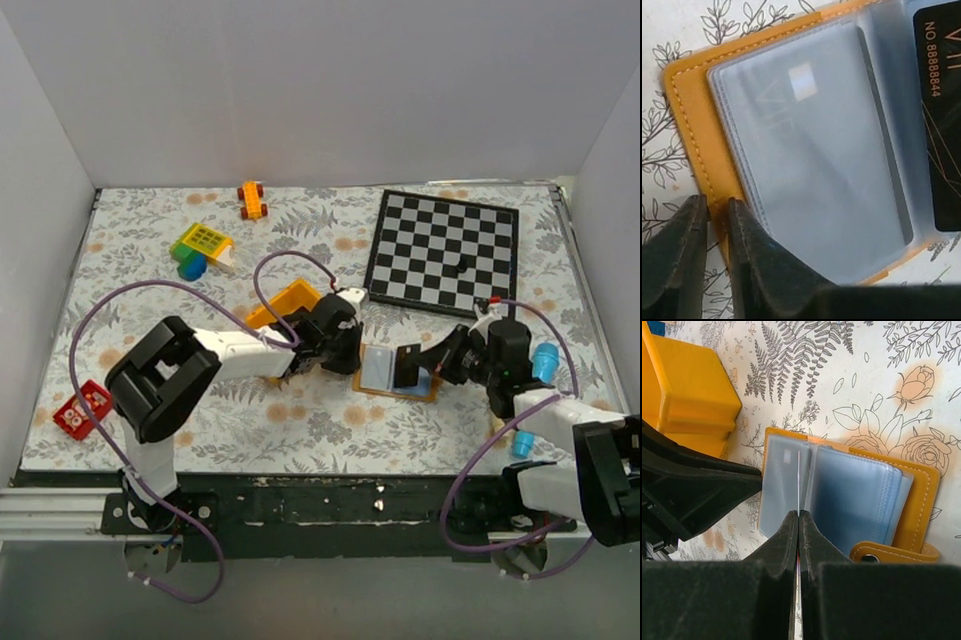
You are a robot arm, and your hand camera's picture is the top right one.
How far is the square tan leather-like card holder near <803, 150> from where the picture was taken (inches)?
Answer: 6.2 in.
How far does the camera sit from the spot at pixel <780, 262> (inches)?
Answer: 3.6 in.
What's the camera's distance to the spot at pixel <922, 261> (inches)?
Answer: 7.9 in.
